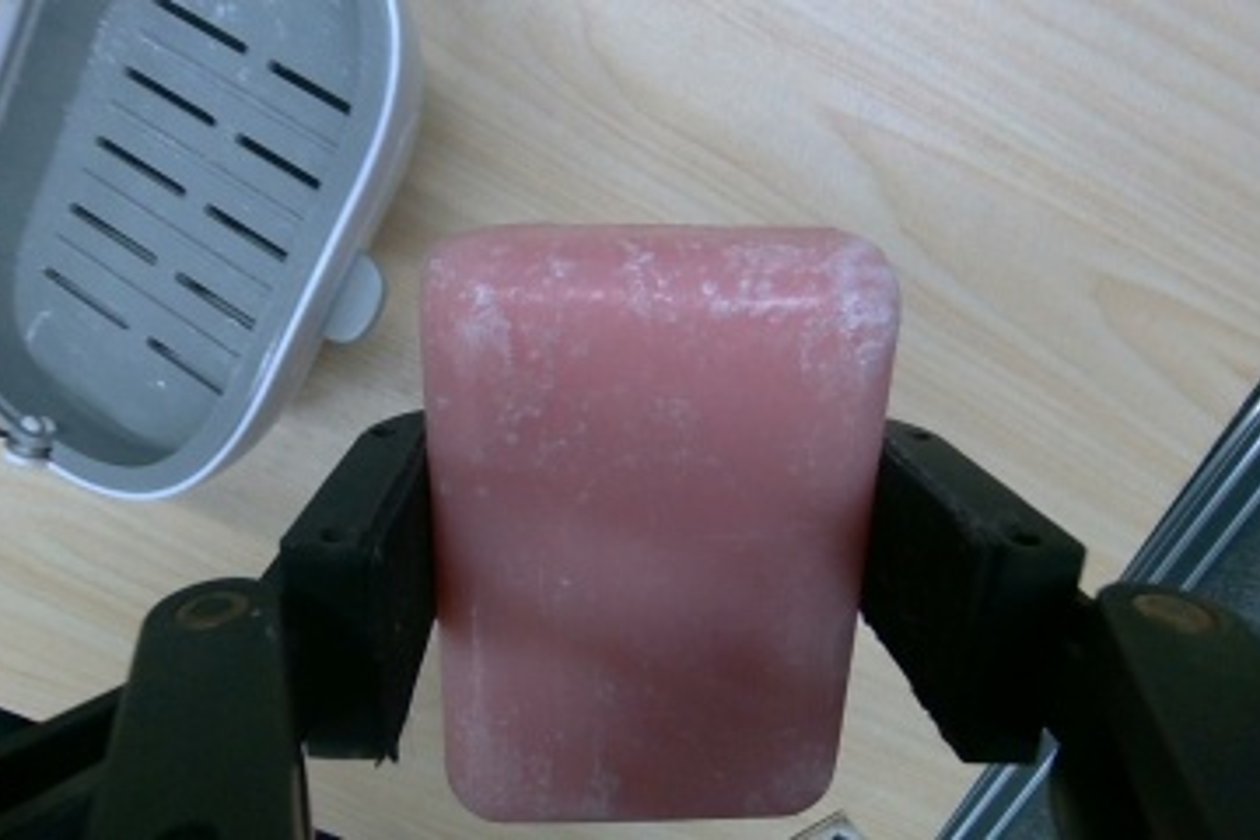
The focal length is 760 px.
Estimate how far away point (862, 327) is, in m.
0.08
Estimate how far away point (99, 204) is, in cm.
16.9
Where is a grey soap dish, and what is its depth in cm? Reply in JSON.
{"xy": [183, 141], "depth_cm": 16.3}
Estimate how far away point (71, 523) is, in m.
0.22
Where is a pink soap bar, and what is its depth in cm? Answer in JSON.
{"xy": [656, 358], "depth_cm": 7.9}
